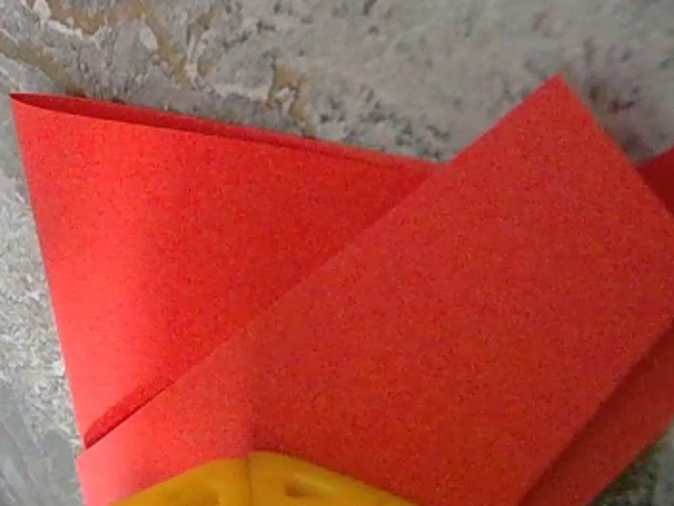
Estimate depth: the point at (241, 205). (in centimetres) roughly 7.7 cm
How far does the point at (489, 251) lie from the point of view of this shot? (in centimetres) roughly 6.1 cm
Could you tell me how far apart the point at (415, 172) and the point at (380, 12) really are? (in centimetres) roughly 1.3 cm
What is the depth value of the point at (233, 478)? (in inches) roughly 3.3 in
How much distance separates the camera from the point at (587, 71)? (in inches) roughly 2.1 in
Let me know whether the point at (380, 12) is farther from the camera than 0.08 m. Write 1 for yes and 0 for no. 0
